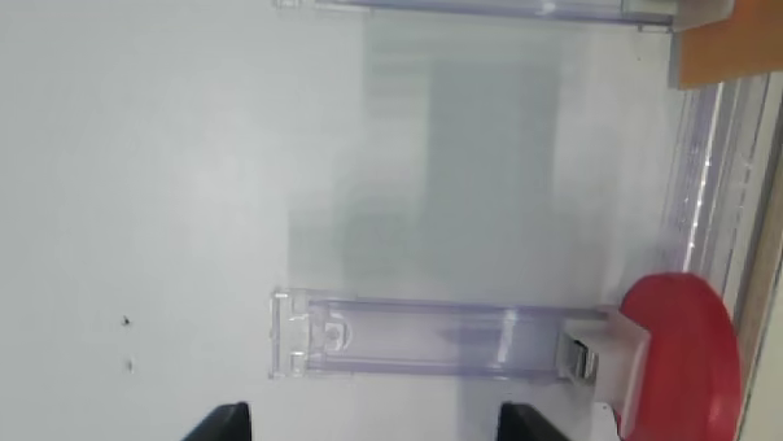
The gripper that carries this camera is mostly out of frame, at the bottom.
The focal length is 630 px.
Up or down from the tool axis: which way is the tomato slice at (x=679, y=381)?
down

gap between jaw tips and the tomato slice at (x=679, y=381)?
about 143 millimetres

